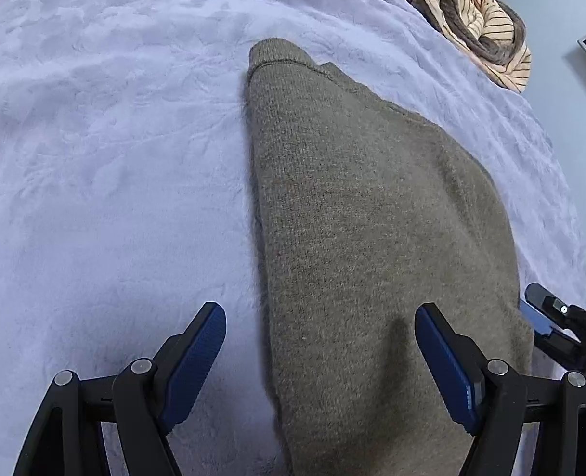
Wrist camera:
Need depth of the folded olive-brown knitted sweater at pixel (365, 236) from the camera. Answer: approximately 13.6 centimeters
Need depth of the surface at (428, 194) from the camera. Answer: approximately 17.1 centimeters
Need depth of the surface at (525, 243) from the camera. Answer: approximately 28.2 centimeters
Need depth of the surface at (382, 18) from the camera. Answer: approximately 27.6 centimeters
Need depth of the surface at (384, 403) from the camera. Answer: approximately 11.8 centimeters
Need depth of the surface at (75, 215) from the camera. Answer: approximately 12.4 centimeters
